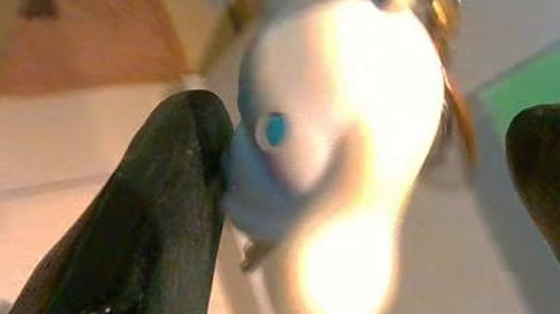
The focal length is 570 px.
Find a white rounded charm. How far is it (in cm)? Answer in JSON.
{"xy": [340, 125], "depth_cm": 7.8}
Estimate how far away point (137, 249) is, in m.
0.062
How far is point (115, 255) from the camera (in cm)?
6.1
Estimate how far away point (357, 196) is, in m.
0.079
